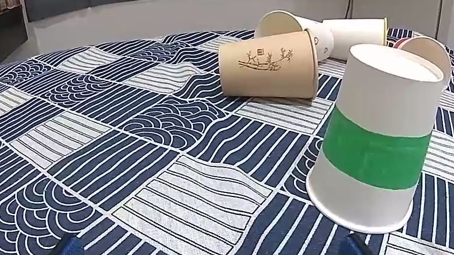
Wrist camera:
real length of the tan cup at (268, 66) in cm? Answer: 8.6
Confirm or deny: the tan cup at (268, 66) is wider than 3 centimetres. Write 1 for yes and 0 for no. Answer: 1
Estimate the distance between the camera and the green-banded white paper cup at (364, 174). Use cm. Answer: 14.5
